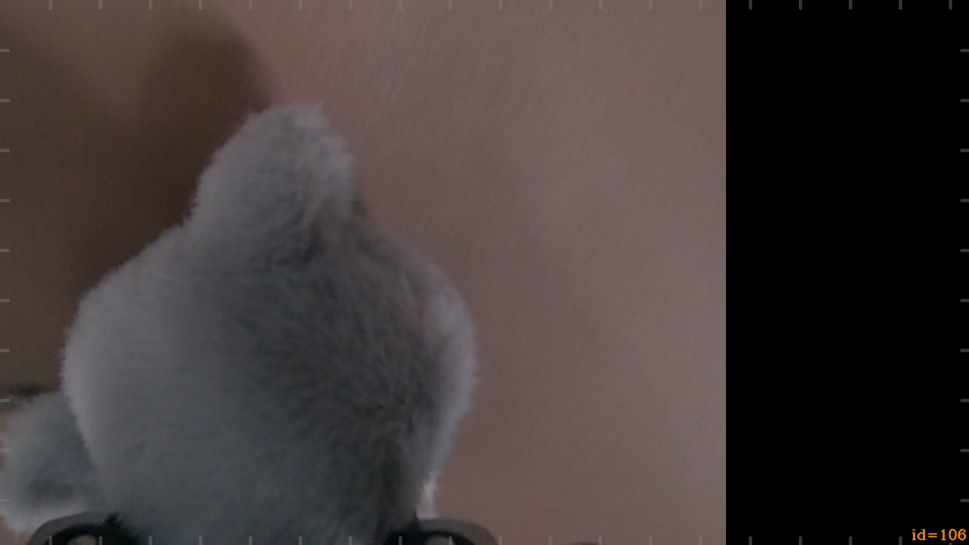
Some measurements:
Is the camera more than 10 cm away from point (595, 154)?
Yep

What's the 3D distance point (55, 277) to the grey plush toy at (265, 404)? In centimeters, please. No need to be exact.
6 cm

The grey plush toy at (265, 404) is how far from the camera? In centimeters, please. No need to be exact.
12 cm

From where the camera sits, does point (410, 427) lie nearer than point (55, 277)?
Yep

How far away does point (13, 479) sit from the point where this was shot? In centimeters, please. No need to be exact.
14 cm

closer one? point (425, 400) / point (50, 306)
Point (425, 400)

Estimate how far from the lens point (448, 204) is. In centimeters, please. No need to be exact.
17 cm

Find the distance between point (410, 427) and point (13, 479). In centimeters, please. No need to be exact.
7 cm

